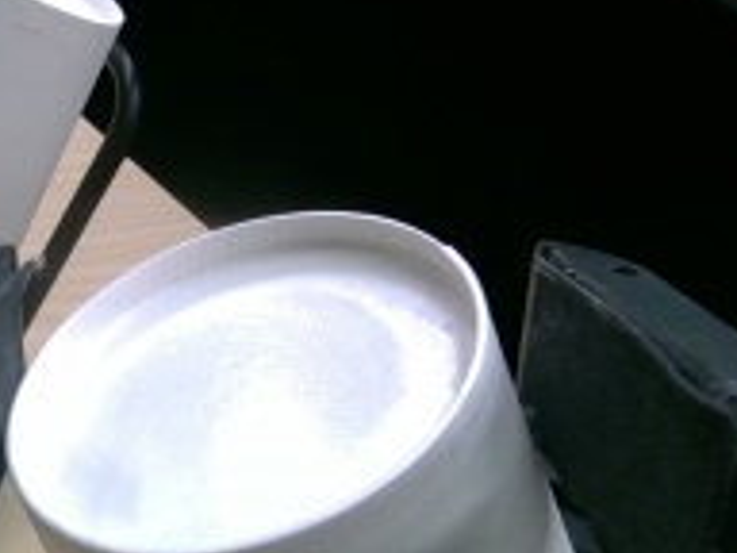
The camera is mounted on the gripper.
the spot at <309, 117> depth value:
115.7 cm.
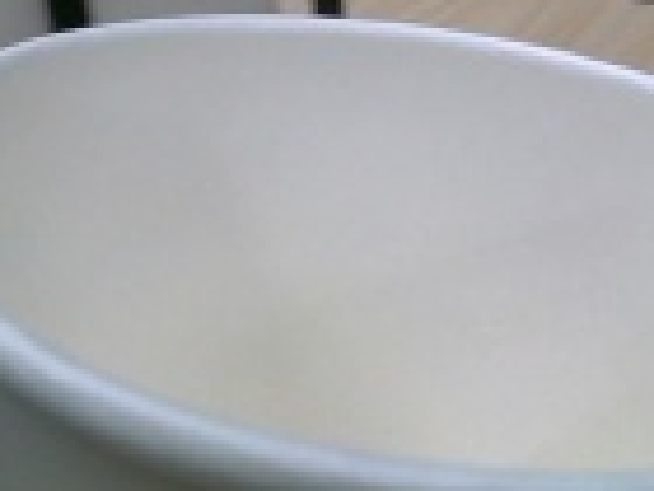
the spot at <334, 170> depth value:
10.2 cm.
